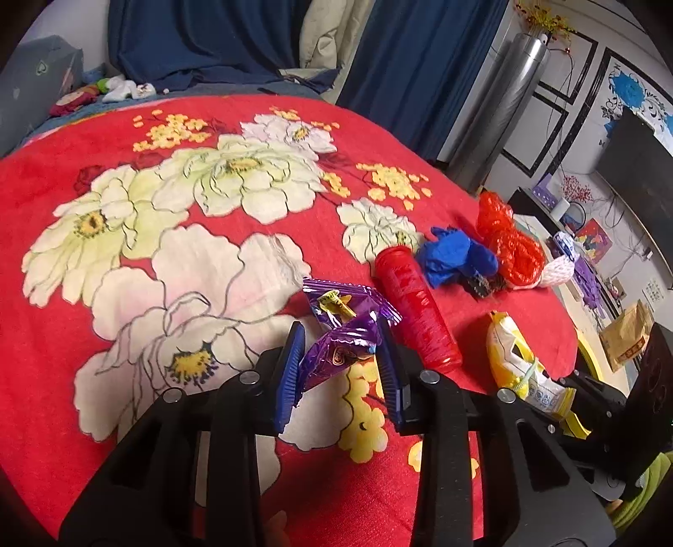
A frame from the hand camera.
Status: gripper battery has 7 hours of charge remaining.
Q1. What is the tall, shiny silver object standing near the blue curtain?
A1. It looks like a tall metallic cylindrical vase with flowers in the top.

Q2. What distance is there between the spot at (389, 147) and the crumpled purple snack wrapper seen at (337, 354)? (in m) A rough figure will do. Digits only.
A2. 0.41

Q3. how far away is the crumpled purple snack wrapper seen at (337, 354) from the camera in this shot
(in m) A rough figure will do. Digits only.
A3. 0.11

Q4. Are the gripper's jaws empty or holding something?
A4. The gripper's jaws are holding something.

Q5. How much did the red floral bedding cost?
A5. I can't tell the bedding's price from the photo.

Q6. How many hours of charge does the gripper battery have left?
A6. 7 hours

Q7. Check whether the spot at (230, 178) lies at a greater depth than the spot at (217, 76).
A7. no

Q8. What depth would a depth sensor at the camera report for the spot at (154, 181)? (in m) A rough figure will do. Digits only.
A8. 0.18

